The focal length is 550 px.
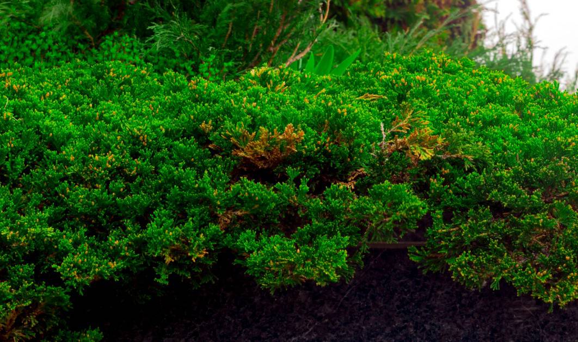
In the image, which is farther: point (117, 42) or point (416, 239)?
point (117, 42)

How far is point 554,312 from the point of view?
3939 millimetres

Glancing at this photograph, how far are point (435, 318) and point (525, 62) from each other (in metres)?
5.16

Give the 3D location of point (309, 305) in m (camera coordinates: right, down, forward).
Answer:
(0.15, 0.95, 3.90)

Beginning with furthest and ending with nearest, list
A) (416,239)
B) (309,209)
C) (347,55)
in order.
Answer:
(347,55) → (416,239) → (309,209)

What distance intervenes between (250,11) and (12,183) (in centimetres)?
276

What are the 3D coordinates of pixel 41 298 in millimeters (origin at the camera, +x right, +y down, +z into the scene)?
(-1344, 690, 2977)

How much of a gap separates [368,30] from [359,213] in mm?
5187

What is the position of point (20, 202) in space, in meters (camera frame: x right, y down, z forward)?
(-1.57, 0.18, 3.21)

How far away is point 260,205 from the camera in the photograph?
3324 mm

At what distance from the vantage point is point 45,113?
384cm

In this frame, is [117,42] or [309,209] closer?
[309,209]

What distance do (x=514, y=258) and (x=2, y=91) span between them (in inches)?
147

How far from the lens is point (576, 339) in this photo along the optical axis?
3.94m

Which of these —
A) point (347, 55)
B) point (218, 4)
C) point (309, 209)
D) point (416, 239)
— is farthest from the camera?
point (347, 55)

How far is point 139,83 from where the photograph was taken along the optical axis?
4.51 meters

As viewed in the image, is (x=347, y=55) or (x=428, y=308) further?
(x=347, y=55)

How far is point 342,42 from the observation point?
21.2ft

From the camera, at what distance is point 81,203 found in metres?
3.21

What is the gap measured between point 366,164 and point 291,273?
3.00ft

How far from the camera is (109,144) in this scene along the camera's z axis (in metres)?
3.52

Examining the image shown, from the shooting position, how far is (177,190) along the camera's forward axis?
10.8 feet

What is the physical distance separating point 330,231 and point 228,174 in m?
0.76
